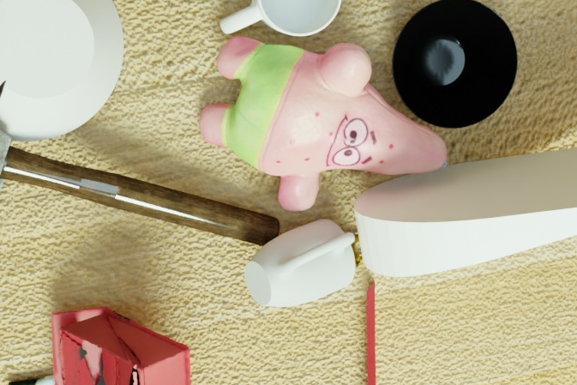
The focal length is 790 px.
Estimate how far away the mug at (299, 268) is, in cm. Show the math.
Endpoints: (244, 281), (355, 239)
True size ~ 11.1 cm
Size in the image = sqrt((355 - 244)**2 + (281 - 239)**2) = 119 px
Distance = focal length * true size / size in the image = 790 * 11.1 / 119 = 73.7 cm
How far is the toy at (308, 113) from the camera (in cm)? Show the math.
Endpoints: (201, 136), (439, 136)
True size ~ 22.2 cm
Size in the image = 439 - 201 = 238 px
Distance = focal length * true size / size in the image = 790 * 22.2 / 238 = 73.7 cm
